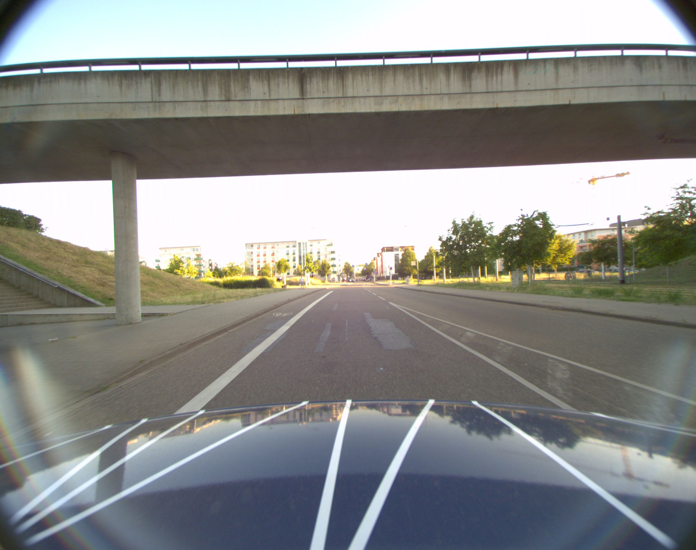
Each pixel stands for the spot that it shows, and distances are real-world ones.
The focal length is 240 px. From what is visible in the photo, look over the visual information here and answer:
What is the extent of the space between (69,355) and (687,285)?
32853 millimetres

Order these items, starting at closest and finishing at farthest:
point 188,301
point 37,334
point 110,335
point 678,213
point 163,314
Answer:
1. point 110,335
2. point 37,334
3. point 163,314
4. point 188,301
5. point 678,213

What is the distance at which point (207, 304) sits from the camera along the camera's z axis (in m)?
13.7

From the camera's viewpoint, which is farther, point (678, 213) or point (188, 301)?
point (678, 213)

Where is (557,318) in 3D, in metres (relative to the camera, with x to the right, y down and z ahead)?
(7.32, 1.44, 8.61)

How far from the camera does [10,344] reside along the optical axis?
6.54 meters

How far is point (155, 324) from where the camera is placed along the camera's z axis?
27.7 ft

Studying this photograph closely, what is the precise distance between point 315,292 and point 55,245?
1979cm

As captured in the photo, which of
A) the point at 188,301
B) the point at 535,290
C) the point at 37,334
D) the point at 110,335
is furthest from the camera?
the point at 535,290

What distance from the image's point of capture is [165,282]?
72.9 feet

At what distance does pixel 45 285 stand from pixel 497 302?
23.9 m

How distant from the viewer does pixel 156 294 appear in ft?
59.3

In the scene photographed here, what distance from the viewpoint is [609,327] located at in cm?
722

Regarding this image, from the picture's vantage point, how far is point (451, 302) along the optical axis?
14.0 metres

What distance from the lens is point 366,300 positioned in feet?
52.0

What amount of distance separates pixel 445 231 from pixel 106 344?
2744cm

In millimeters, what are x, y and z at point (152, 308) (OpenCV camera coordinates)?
(-10126, 1579, 12586)

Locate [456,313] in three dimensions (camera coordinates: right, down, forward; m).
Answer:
(4.41, 1.46, 10.04)

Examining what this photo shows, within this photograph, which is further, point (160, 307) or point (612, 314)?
point (160, 307)

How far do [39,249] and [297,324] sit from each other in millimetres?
20444

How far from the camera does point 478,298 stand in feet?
50.5

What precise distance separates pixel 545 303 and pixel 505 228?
8303mm
